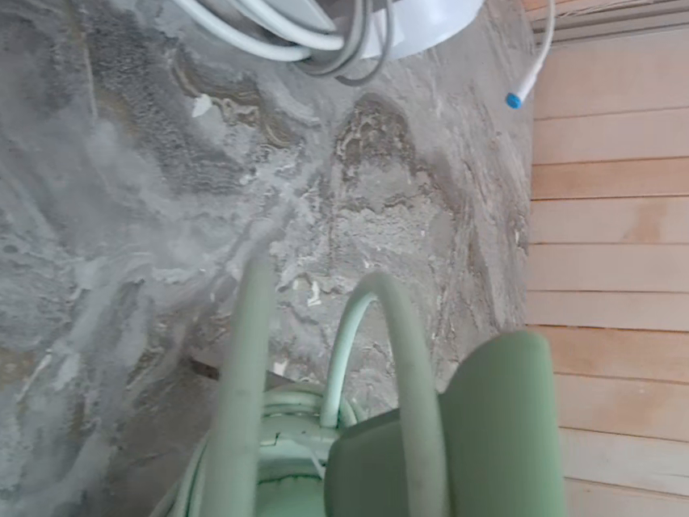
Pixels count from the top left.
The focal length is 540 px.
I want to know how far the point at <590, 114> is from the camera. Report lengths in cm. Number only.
79.9
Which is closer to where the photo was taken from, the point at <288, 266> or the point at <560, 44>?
point at <288, 266>
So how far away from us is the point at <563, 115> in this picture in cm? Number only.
82.2
